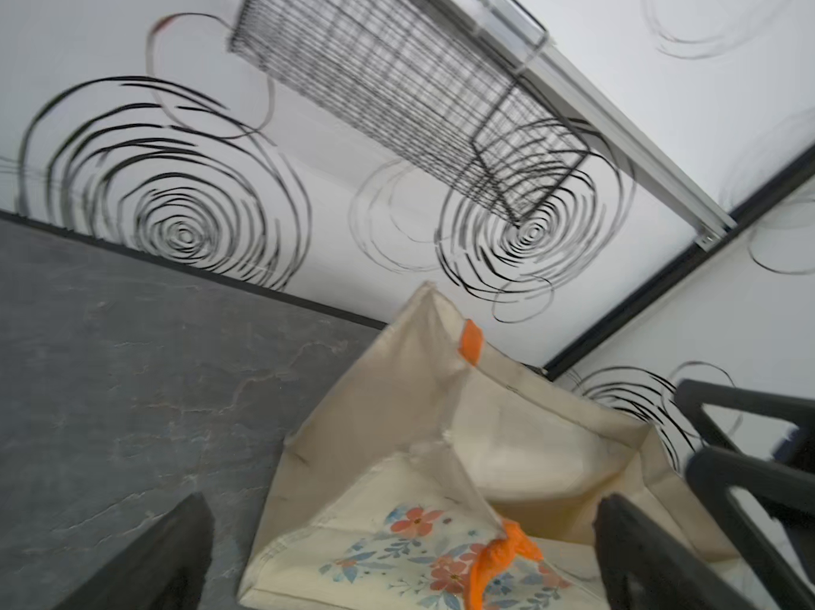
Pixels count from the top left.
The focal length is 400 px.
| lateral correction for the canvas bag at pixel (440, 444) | right |
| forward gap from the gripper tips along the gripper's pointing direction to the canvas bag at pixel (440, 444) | 96 mm |
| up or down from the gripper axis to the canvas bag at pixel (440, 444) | down |
